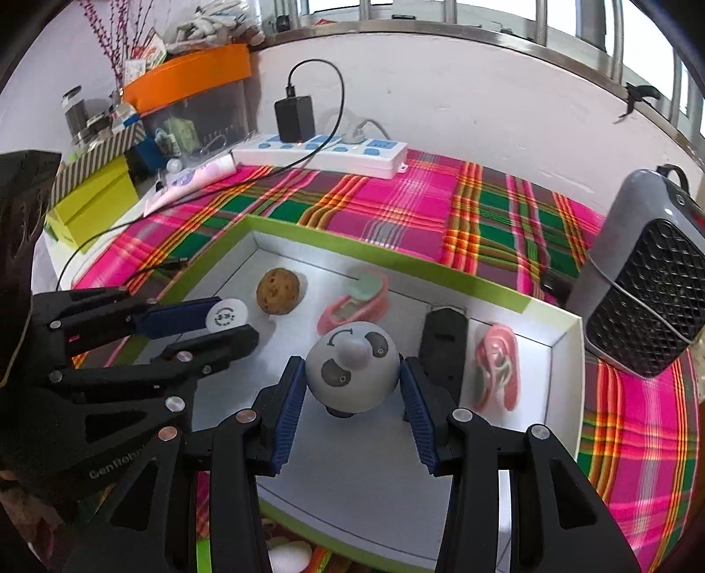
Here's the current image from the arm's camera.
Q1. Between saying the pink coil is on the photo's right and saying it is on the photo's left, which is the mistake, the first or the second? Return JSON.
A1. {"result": "the second"}

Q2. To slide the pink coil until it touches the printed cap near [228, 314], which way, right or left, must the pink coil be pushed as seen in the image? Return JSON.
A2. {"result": "left"}

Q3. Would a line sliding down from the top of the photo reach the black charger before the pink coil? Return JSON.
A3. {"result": "yes"}

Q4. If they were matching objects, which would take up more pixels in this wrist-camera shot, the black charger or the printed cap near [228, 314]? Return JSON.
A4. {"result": "the printed cap"}

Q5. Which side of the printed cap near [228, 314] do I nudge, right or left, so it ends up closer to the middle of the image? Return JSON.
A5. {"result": "left"}

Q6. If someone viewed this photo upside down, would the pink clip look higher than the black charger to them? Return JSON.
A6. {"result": "yes"}

